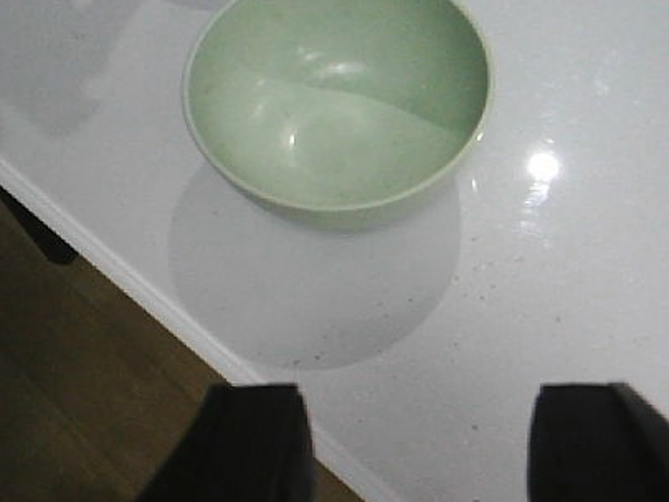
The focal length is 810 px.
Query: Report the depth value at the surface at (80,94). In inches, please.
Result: 16.8 in
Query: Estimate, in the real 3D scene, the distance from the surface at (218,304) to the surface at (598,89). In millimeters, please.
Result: 217 mm
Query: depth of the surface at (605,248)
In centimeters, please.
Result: 36.5 cm
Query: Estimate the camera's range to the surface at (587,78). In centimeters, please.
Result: 40.8 cm
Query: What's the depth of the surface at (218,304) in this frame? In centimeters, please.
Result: 36.9 cm
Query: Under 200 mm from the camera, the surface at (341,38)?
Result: no
